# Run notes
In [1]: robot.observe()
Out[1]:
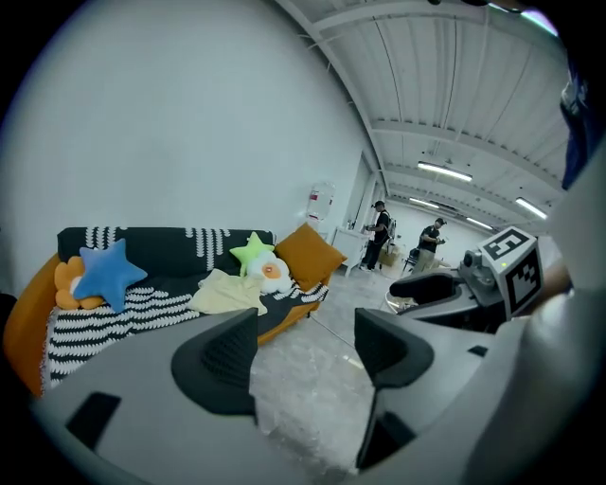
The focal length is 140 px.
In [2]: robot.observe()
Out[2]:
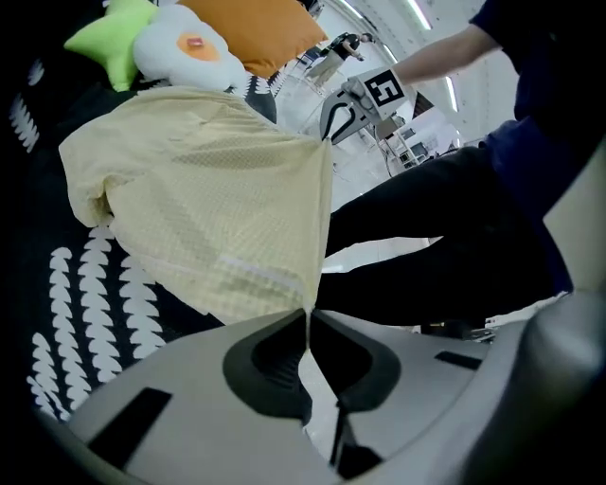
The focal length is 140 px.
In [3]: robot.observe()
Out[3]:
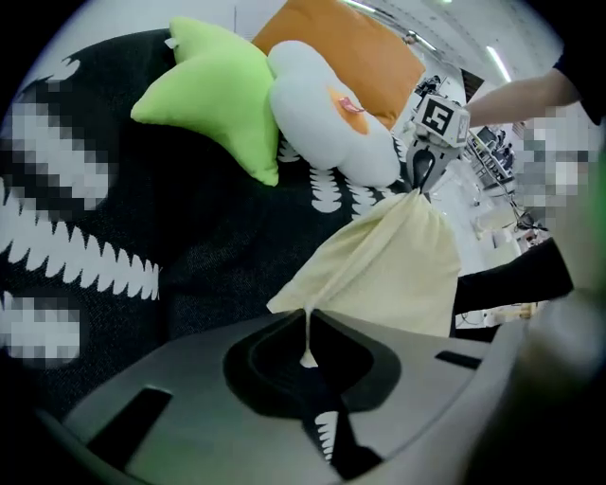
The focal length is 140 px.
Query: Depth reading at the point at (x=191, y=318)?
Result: Around 13.2 centimeters
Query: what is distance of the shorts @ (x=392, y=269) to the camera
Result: Around 16.6 centimeters
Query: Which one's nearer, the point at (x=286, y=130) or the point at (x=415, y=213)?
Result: The point at (x=286, y=130)
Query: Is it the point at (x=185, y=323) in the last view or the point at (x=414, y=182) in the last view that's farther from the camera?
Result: The point at (x=414, y=182) in the last view
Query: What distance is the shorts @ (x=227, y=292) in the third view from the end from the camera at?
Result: Around 68.0 centimeters
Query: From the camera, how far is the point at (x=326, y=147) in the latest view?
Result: Around 19.4 centimeters
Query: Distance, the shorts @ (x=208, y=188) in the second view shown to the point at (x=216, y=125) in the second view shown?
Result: Around 15.2 centimeters
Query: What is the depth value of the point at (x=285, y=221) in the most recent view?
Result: Around 19.4 centimeters
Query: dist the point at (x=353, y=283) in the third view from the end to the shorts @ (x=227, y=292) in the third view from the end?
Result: Around 202.9 centimeters
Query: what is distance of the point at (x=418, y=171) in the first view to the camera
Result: Around 283.4 centimeters
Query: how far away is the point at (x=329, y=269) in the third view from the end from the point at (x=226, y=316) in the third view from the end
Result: Around 92.6 centimeters
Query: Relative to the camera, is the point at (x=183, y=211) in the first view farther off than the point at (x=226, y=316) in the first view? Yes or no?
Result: Yes
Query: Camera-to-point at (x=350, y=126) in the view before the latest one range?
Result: Around 24.3 centimeters
